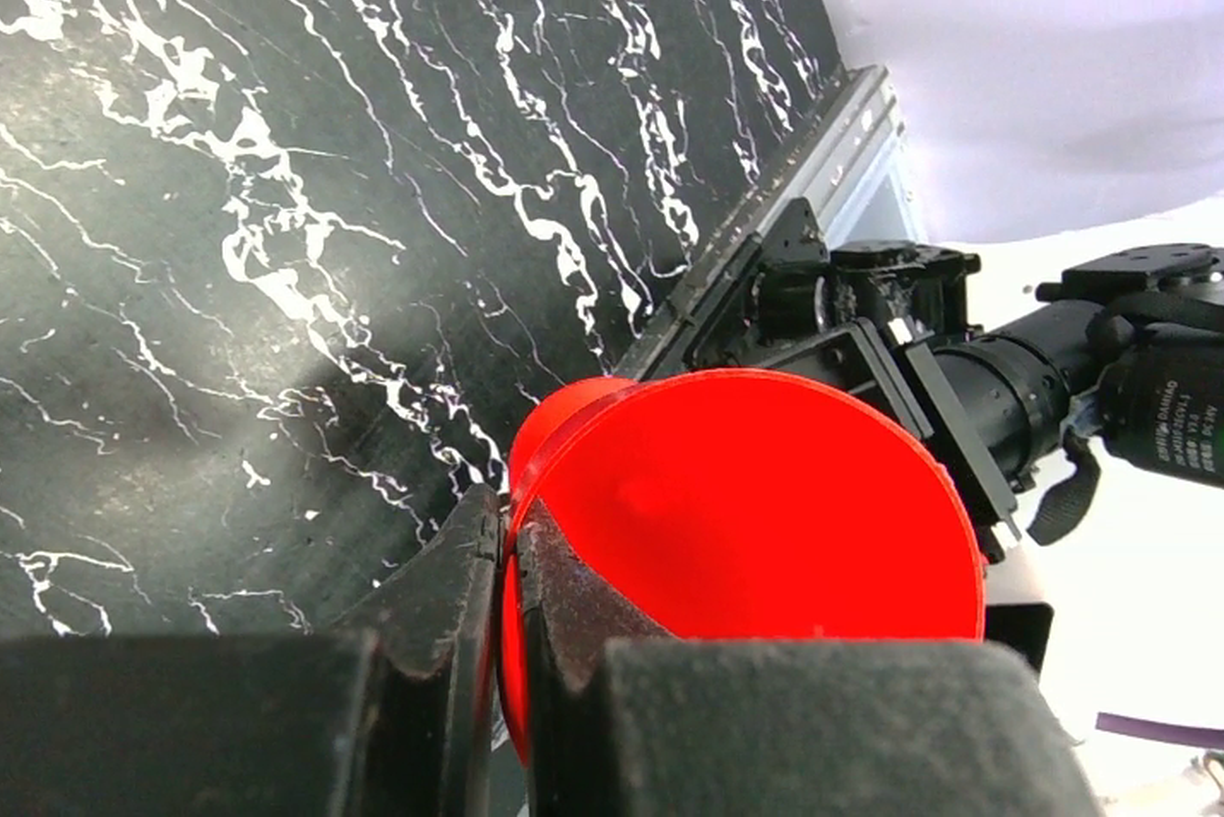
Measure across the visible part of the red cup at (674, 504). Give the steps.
Real size ≈ 7.6 cm
Edge pixels: (512, 504), (961, 504)
Apparent size = 961 - 512 = 449 px
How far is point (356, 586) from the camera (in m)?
0.376
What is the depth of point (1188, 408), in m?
0.255
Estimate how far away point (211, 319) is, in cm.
32.0
